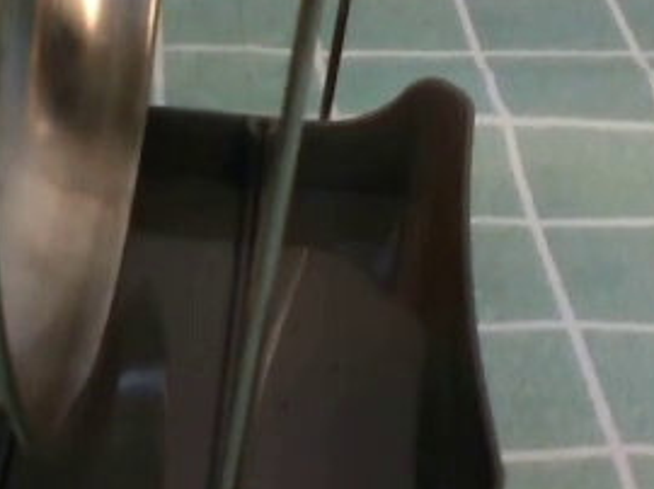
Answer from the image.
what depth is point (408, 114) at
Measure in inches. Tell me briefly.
From where the picture was taken, point (408, 114) is about 17.2in away.
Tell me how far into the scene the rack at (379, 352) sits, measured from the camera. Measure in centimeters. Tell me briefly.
In camera coordinates, the rack at (379, 352) has a depth of 40.8cm.
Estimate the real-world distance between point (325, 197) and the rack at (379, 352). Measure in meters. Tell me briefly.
A straight line from point (325, 197) to the rack at (379, 352) would be 0.065m long.
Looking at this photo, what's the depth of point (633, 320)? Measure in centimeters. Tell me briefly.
Point (633, 320) lies at roughly 43.5cm from the camera.
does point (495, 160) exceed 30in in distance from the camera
Nope
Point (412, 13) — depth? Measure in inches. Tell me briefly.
The depth of point (412, 13) is 21.8in.
